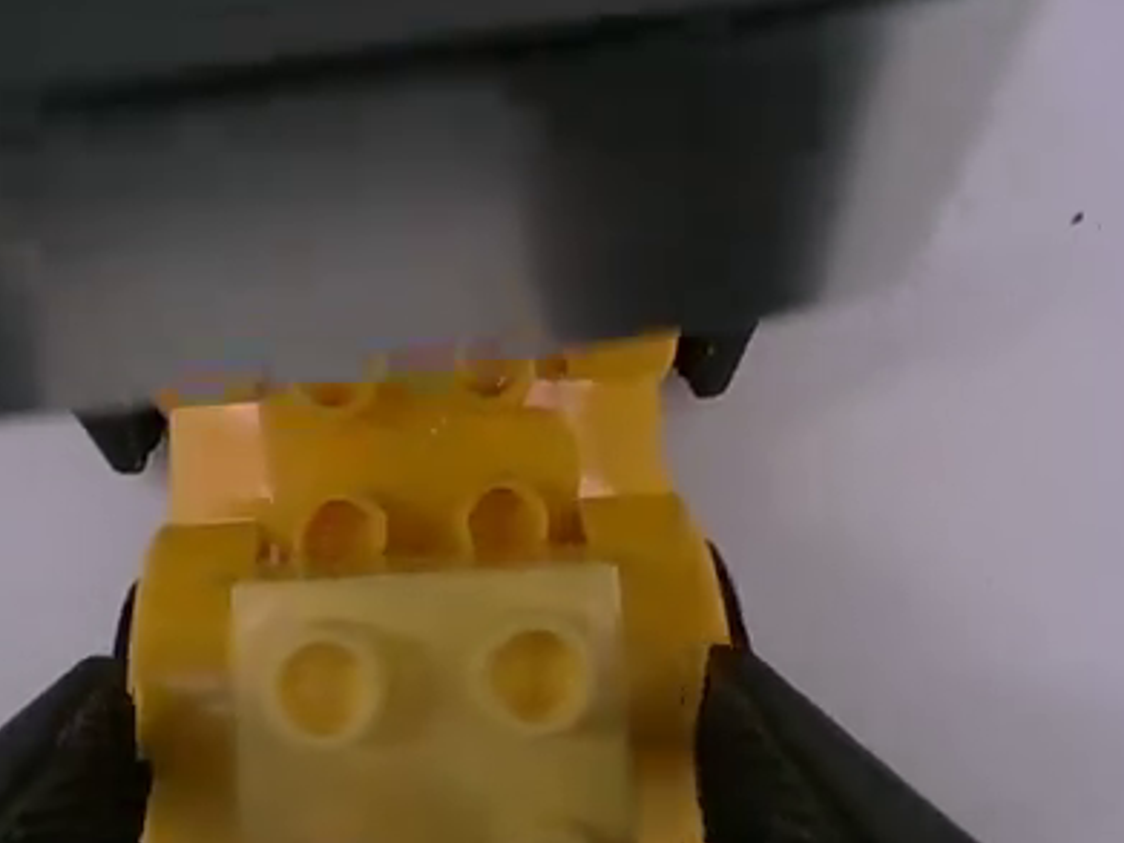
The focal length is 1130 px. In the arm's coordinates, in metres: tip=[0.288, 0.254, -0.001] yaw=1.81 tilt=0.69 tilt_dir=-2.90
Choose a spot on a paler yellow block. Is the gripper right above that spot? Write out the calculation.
Paler yellow block: at (429, 720)
Where the gripper would land: (420, 717)
Error right in the image ≈ 0.000 m
Error up in the image ≈ 0.000 m
Image right, in the arm's axes = (cos(yaw), sin(yaw)) = (cos(1.81), sin(1.81)) = (-0.237, 0.972)
Image up, in the arm's axes = (-sin(yaw), cos(yaw)) = (-0.972, -0.237)
Move = error right × image right + error up × image up = 0.000 × (-0.237, 0.972) + 0.000 × (-0.972, -0.237) = (0.000, 0.000) m
Target = tip + move = (0.288, 0.254) + (0.000, 0.000) = (0.288, 0.254) m
Length of the move = √(0.000² + 0.000²) = 0.000 m
Lined up (within 0.02 m)? 0.000 < 0.02, so yes
